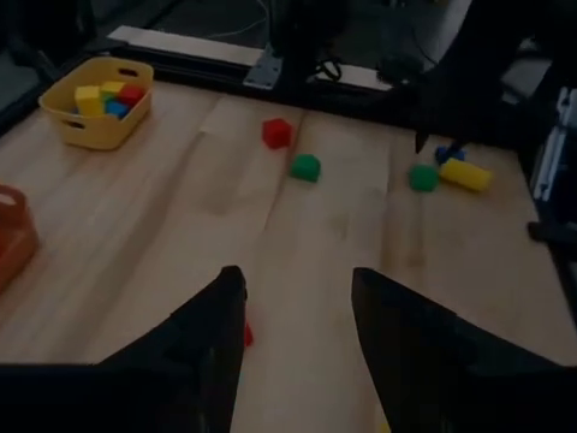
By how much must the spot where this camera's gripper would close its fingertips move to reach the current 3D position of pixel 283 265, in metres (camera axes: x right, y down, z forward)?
(-0.011, 0.032, 0.308)

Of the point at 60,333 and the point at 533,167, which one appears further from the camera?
the point at 533,167

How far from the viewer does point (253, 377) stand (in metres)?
0.332

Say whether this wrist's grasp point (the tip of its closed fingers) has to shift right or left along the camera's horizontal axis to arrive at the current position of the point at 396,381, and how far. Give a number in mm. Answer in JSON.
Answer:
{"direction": "right", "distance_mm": 18}

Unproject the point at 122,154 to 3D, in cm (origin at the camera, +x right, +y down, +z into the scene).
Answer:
(-22.5, -8.4, 51.4)

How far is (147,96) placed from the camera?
55.1 centimetres

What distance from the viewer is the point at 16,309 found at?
0.346m

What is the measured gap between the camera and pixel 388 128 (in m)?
0.631

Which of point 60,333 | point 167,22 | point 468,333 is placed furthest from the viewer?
point 167,22

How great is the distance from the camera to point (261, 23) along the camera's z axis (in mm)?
2958

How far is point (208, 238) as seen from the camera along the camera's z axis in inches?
16.96

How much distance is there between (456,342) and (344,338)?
1.039 feet

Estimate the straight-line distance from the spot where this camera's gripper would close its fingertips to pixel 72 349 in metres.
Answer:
0.306

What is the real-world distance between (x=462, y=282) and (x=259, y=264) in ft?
0.728

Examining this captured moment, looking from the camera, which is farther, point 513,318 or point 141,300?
point 513,318

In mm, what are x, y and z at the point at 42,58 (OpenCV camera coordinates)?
(-396, -255, 603)

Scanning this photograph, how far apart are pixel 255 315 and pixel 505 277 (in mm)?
283

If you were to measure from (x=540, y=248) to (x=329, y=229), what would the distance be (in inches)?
10.09

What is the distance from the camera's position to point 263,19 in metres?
3.014

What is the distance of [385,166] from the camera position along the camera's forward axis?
1.834 ft

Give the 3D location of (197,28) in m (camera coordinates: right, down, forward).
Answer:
(-0.671, -1.385, 2.832)

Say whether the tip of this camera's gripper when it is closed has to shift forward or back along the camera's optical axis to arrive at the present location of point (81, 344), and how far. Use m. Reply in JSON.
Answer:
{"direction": "forward", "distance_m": 0.222}

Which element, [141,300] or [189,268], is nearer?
[141,300]

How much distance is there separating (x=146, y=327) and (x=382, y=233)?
28.2 cm

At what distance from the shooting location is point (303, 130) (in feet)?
1.968

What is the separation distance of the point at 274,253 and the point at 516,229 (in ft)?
1.017

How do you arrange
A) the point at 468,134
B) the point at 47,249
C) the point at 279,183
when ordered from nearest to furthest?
the point at 47,249 → the point at 279,183 → the point at 468,134
